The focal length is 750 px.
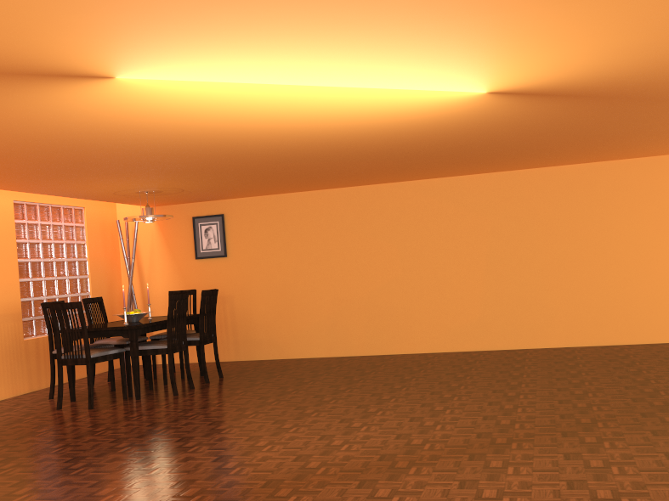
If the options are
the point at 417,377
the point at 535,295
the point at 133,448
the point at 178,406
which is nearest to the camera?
the point at 133,448

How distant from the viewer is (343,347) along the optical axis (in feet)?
25.1

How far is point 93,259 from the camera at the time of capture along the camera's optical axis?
7.84m

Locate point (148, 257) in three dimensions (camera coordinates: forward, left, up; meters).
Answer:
(8.25, 2.03, -0.08)

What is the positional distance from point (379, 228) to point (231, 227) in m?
1.59

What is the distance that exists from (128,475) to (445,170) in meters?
4.18

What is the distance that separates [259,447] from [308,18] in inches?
92.5

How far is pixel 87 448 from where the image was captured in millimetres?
4218

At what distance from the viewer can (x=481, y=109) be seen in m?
4.11

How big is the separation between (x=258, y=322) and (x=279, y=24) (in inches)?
223

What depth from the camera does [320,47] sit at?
2755 mm

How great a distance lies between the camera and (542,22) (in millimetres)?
2644

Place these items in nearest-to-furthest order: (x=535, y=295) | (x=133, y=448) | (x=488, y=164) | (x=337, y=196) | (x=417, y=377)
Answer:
(x=133, y=448)
(x=417, y=377)
(x=488, y=164)
(x=535, y=295)
(x=337, y=196)

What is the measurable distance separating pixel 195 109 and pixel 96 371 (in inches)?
191

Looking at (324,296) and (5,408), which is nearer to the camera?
(5,408)

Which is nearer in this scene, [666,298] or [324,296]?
[666,298]

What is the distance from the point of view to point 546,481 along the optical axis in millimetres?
2963

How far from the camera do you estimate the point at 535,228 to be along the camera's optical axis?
23.4 ft

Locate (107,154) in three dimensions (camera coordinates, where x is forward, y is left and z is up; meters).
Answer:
(4.69, 1.40, 0.59)

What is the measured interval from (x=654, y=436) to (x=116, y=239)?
6228 mm

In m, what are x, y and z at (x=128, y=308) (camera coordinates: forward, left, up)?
(7.95, 2.16, -0.61)

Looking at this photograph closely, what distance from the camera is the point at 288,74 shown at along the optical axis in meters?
3.10

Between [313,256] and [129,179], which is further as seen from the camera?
[313,256]
